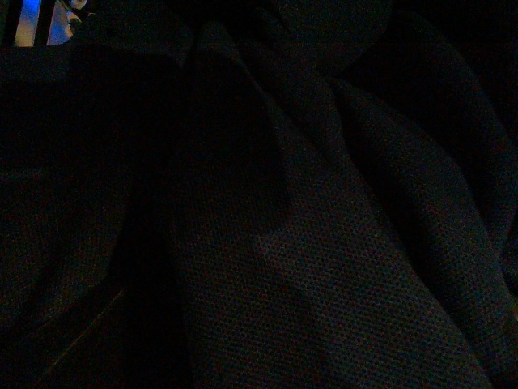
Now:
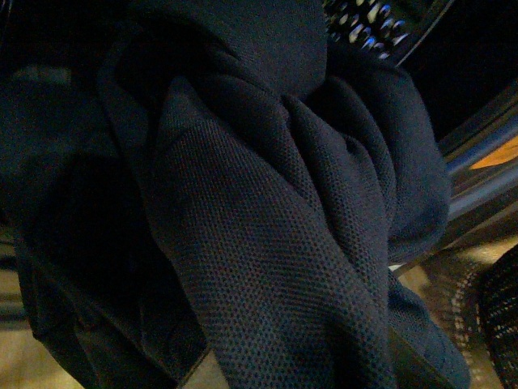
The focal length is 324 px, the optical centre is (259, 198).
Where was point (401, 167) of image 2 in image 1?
moved
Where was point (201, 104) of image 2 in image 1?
moved
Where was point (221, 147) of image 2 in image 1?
moved
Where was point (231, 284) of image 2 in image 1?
moved
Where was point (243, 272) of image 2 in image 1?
moved
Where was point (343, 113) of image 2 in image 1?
moved
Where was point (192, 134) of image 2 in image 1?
moved
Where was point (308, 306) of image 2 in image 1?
on the gripper
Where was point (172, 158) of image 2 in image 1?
moved
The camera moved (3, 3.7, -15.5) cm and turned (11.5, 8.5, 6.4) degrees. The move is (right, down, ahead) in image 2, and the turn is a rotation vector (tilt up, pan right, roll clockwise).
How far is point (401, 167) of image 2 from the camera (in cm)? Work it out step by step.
In image 1: it moved, so can't triangulate
Depth by eye ≈ 9.9 cm
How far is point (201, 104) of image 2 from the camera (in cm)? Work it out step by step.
In image 1: it moved, so can't triangulate
Depth by eye ≈ 8.3 cm
